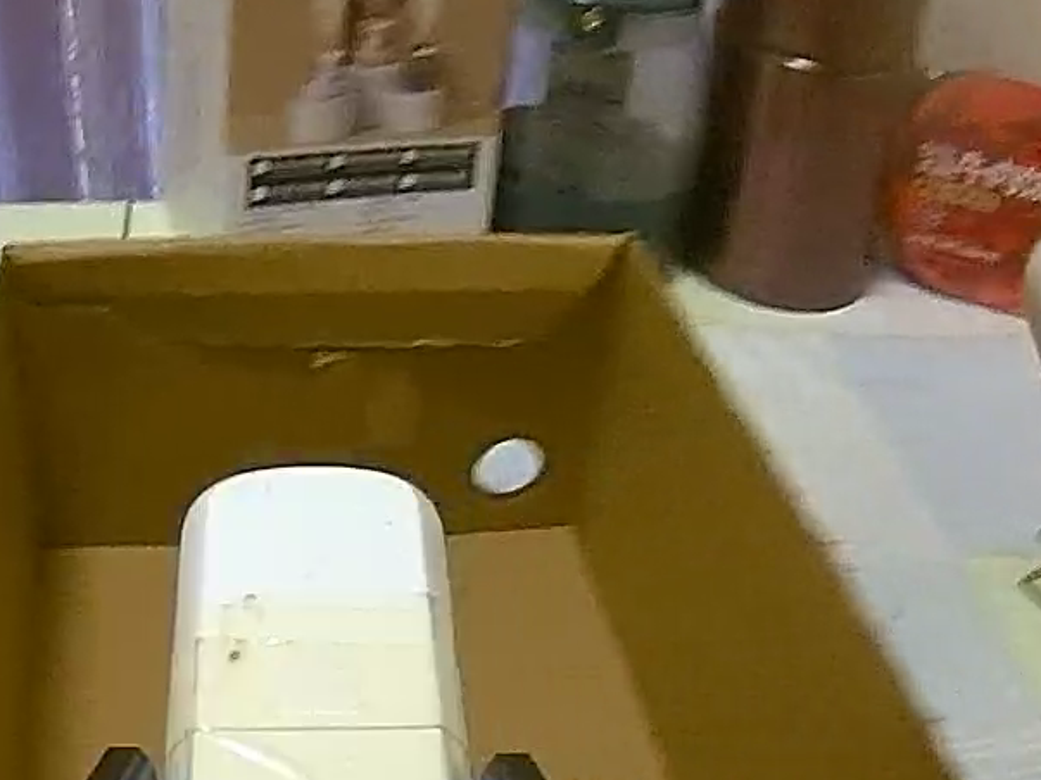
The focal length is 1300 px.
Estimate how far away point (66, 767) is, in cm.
40.3
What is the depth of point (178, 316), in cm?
42.8
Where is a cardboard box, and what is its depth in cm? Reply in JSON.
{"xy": [334, 28], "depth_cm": 52.9}
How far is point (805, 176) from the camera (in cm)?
62.2
